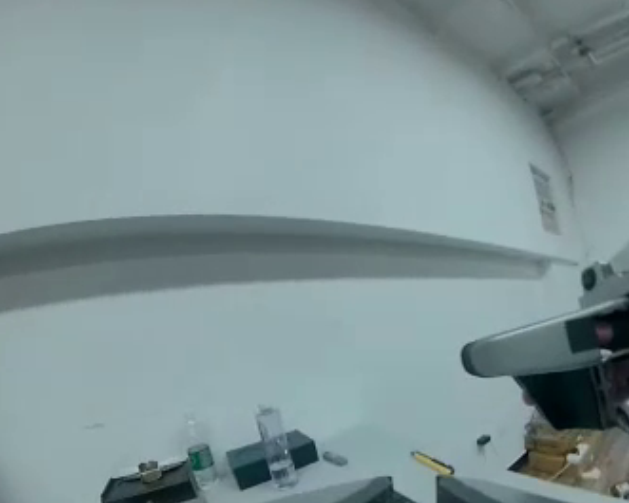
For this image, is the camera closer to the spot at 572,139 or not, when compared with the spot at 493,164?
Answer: No.
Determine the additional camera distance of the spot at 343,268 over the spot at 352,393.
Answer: Approx. 0.5 feet.
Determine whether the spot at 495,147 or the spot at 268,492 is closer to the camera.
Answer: The spot at 268,492.
